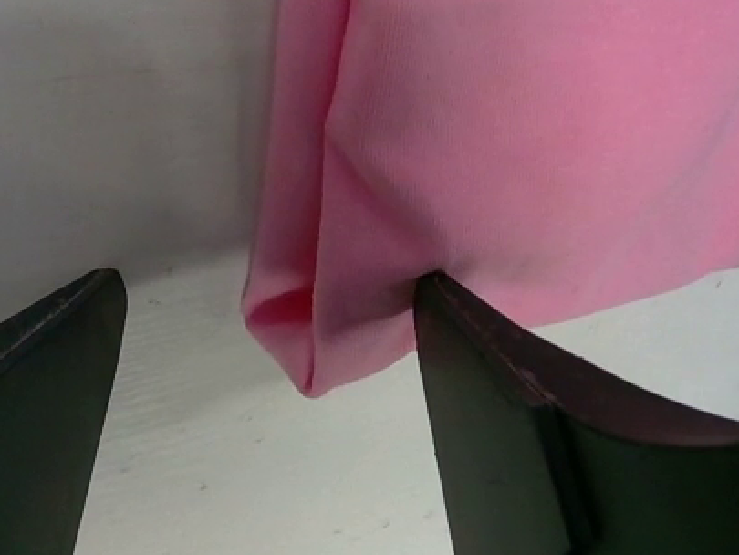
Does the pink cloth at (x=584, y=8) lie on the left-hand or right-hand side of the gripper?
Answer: That's right.
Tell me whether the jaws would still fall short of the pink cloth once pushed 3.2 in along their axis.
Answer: No
